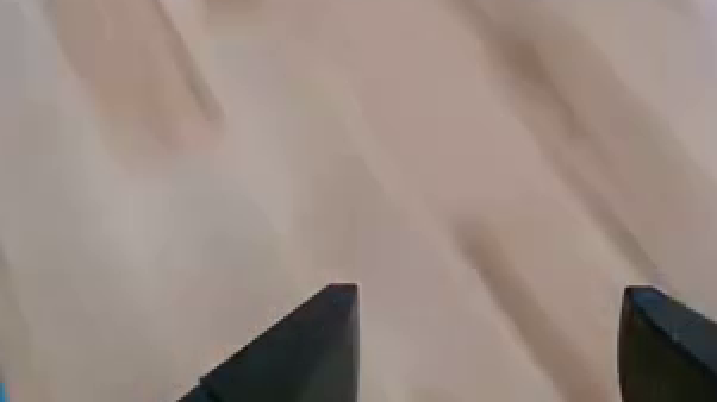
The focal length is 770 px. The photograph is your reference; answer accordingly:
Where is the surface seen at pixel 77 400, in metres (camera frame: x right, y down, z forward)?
(-0.084, 0.060, 0.244)

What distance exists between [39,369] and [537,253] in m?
0.159

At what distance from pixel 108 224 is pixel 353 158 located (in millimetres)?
86

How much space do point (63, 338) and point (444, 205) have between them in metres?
0.128

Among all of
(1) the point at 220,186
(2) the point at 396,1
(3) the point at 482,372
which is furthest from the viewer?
(2) the point at 396,1

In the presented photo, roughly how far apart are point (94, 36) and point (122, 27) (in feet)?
0.038

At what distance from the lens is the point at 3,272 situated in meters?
0.270

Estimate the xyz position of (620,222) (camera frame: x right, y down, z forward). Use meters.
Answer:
(0.085, 0.007, 0.246)

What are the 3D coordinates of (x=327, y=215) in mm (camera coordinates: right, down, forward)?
(-10, 5, 263)

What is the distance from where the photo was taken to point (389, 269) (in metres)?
0.249

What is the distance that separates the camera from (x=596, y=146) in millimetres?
261

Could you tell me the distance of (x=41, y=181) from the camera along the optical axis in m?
0.287

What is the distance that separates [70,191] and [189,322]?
71mm

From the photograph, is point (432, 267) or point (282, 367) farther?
point (432, 267)

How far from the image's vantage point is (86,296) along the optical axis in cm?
26.1

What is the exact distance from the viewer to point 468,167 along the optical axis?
0.866 ft

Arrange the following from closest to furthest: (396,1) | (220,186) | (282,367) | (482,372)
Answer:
(282,367) < (482,372) < (220,186) < (396,1)

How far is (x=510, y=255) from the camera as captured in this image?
0.246 meters

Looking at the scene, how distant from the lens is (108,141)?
0.292 meters

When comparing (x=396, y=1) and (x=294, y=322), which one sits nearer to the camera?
(x=294, y=322)

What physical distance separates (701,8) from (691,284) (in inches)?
4.55

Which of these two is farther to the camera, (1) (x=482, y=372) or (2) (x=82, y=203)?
(2) (x=82, y=203)

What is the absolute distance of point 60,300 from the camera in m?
0.262
